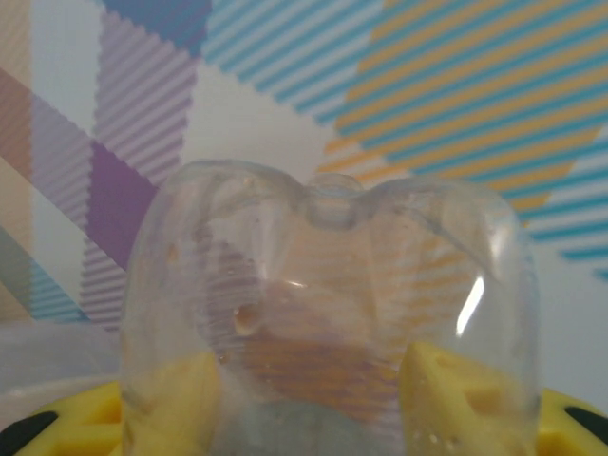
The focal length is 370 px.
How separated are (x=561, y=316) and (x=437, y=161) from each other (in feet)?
0.246

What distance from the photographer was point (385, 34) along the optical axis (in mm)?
147

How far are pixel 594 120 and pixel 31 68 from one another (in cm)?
35.9

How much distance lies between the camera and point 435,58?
14.0cm

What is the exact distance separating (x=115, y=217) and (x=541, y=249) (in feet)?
0.893

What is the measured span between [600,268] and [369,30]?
0.123m

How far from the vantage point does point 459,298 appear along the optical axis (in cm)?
11.2

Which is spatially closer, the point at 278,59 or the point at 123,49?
the point at 278,59

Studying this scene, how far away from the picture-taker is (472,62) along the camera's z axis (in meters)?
0.134

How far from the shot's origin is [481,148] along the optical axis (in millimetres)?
140

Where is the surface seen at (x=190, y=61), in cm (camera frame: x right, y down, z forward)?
(-6.0, -9.2, 20.3)

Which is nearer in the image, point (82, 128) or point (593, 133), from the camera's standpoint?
point (593, 133)

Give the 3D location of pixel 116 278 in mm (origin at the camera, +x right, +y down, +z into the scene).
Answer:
(-150, 41, 305)

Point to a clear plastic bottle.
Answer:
(332,286)

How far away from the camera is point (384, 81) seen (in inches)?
5.97

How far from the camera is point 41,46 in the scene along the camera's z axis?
273mm

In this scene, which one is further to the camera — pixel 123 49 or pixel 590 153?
pixel 123 49

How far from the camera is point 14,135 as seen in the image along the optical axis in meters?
0.331
